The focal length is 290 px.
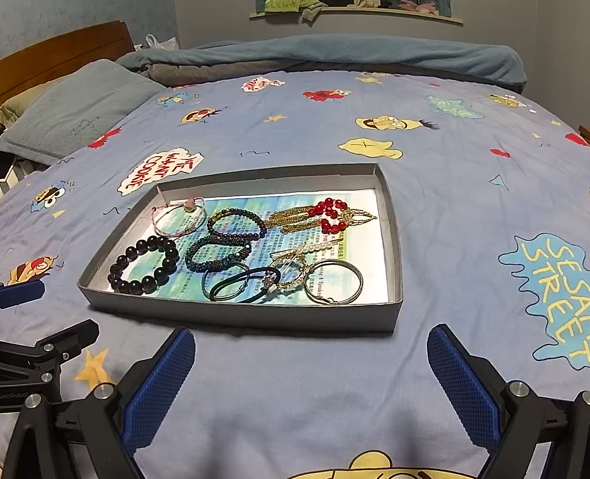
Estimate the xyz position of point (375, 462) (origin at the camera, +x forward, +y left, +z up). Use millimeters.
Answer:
(126, -45, -128)

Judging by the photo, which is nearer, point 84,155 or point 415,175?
point 415,175

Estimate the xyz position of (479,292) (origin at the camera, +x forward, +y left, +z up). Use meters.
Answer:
(0.202, -0.152, -0.043)

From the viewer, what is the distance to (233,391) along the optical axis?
0.559 ft

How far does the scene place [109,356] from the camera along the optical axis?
202mm

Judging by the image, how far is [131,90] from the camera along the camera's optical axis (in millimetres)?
950

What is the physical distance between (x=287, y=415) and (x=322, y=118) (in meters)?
0.542

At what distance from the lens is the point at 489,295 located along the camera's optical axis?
0.198 m

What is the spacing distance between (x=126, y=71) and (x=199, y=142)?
0.934 metres

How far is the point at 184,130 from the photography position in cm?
62.1

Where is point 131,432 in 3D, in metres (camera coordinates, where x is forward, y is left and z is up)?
(0.056, 0.045, -0.052)

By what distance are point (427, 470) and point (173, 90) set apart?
135.6cm

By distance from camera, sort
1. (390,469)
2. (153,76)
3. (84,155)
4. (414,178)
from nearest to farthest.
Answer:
1. (390,469)
2. (414,178)
3. (84,155)
4. (153,76)

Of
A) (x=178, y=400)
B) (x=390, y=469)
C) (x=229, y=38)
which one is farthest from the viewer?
(x=229, y=38)

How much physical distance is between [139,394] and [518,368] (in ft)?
0.742

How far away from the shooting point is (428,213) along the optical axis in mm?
285

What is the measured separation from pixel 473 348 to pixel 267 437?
0.497 ft

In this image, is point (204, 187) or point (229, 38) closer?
point (204, 187)

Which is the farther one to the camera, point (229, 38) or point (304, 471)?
point (229, 38)

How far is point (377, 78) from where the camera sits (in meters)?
0.867

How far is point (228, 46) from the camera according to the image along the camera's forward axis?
1053 mm

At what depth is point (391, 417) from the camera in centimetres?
14.2

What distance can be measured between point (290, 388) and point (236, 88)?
958mm
